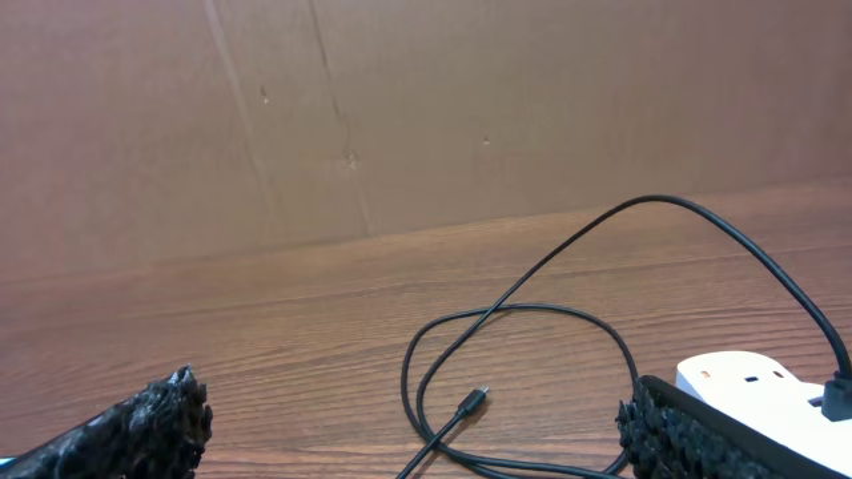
How far past the fingertips, in the pointing direction, is the white plastic power strip @ (x=740, y=381)?
a. 14.0 centimetres
b. 3.3 centimetres
c. 6.8 centimetres
d. 29.0 centimetres
a. 14.0 centimetres
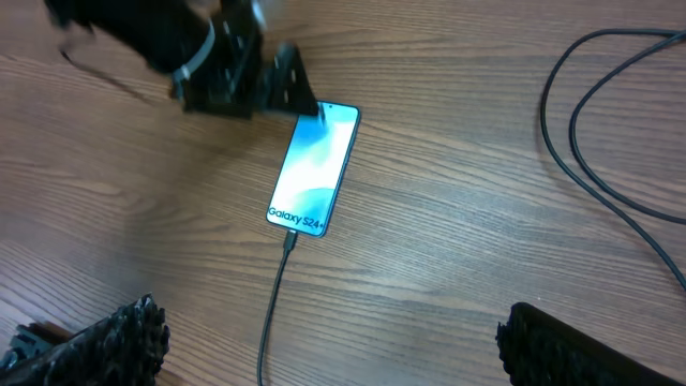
How far past the fingertips, in the pointing direction, is the phone?
a. 32.0 centimetres
b. 63.1 centimetres
a. 32.0 centimetres
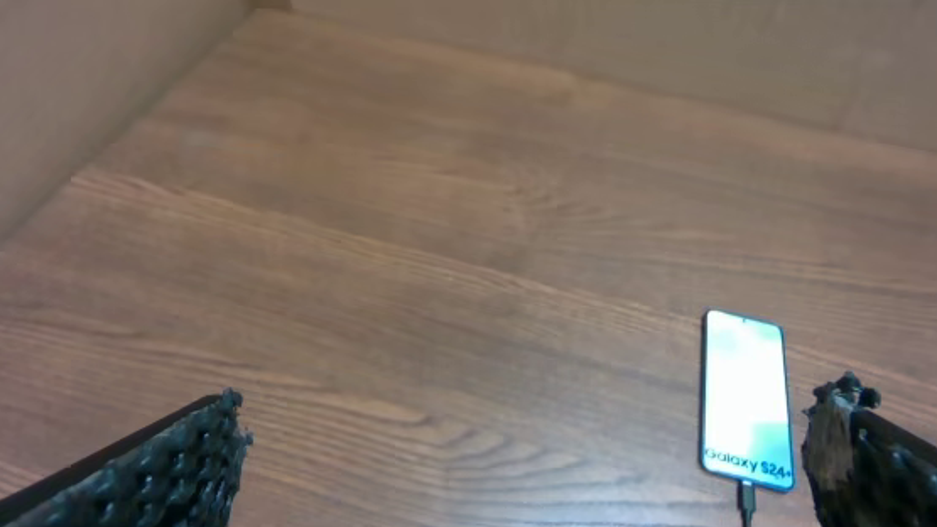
How far past the fingertips, in the pointing direction, is the phone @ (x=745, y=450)?
a. 5.7 centimetres
b. 2.7 centimetres
c. 26.1 centimetres
d. 12.2 centimetres
c. 26.1 centimetres
